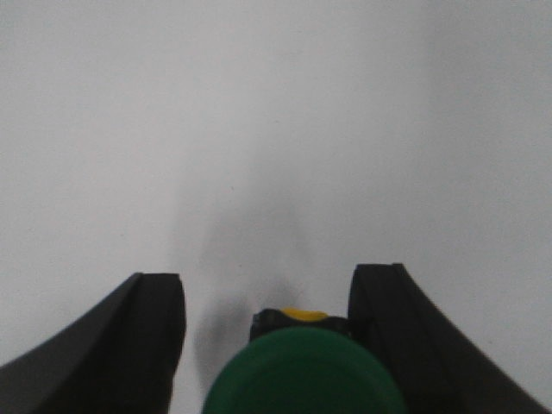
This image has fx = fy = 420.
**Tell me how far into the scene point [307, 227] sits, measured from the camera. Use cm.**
16 cm.

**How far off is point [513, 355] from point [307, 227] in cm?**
8 cm.

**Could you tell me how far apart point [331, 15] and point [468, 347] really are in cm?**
15 cm.

